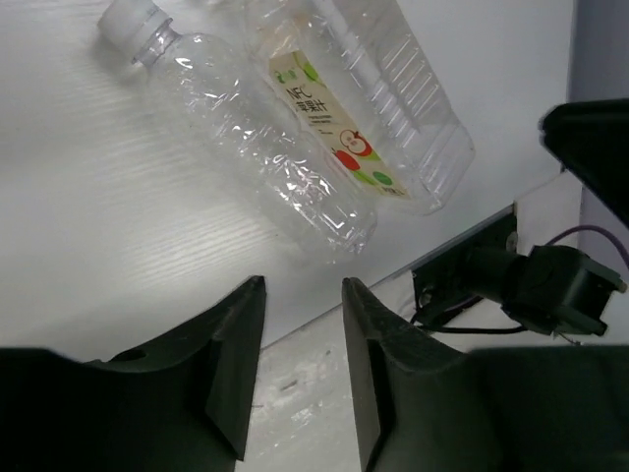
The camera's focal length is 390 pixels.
Depth reading at the spot at (349, 406) (cm)?
Answer:
About 42.0 centimeters
Which has more distance from the camera: the spot at (457, 246) or the spot at (301, 200)?
Answer:
The spot at (457, 246)
The spot at (444, 310) is less than 22 centimeters from camera, true? True or false?
Answer:
False
distance the spot at (62, 323) and the spot at (457, 246)
Give it in cm.
Answer:
About 39.5 centimeters
the depth at the spot at (62, 323) (cm)?
Answer:
About 24.0 centimeters
